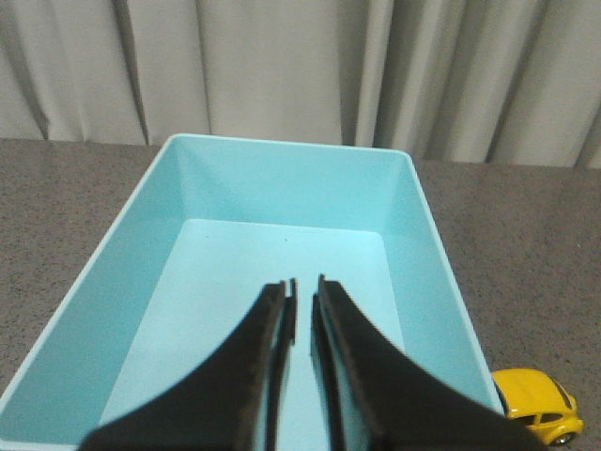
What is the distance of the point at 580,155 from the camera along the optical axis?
693 mm

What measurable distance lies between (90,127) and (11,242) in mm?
225

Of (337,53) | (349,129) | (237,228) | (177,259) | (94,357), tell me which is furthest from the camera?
(349,129)

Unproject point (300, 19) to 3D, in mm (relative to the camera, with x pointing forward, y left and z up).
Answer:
(566, 0, 227)

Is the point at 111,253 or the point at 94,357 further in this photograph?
the point at 111,253

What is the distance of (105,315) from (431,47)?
0.50 meters

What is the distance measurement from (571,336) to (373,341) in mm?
410

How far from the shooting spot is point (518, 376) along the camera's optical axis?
0.33 m

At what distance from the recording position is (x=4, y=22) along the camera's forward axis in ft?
1.89

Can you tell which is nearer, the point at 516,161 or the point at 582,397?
the point at 582,397

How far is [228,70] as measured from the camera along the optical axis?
2.030 ft

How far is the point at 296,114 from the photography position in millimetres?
635

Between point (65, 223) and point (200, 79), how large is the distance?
0.806 feet

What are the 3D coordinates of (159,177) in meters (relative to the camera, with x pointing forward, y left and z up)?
(0.417, 0.128, 0.025)

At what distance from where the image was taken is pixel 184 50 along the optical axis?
57.8 centimetres

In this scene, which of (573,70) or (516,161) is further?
(516,161)

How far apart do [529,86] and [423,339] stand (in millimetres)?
465

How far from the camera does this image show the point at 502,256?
0.51 meters

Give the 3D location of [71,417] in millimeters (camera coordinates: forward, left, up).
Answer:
(272, 135, -125)

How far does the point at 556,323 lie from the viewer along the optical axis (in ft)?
1.40

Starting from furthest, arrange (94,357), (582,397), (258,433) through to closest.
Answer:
(582,397)
(94,357)
(258,433)

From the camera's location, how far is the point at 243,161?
0.47 m

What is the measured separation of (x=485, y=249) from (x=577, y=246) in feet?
0.37
